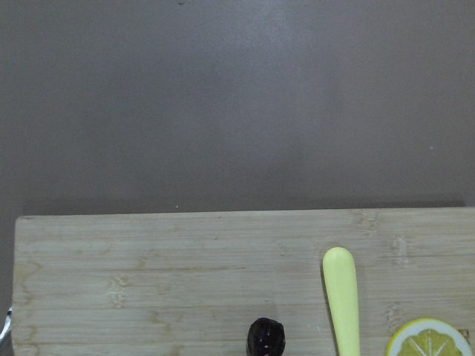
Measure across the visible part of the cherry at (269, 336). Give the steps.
Real span ≈ 2.4 cm
Edges: (247, 336), (284, 336)
Span in pixels = 284 − 247 = 37 px
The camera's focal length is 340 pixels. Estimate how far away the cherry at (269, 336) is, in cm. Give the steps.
Depth = focal length × real span / span in pixels = 340 × 2.4 / 37 = 22.1 cm
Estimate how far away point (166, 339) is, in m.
0.232
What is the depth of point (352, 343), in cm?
22.9
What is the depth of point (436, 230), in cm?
24.5
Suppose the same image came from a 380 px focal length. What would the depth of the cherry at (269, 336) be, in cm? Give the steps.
Depth = focal length × real span / span in pixels = 380 × 2.4 / 37 = 24.6 cm
